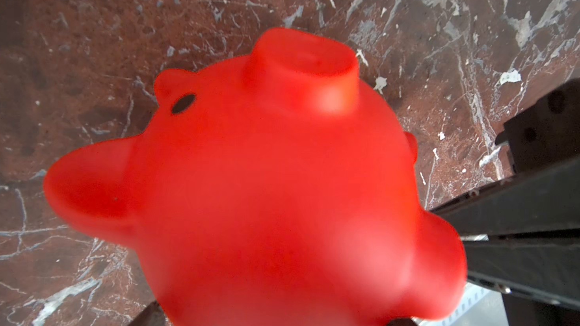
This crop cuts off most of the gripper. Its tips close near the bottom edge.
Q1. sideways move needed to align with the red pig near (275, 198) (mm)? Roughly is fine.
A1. right 1

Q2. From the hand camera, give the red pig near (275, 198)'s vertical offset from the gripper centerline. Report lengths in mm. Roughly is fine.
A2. up 54

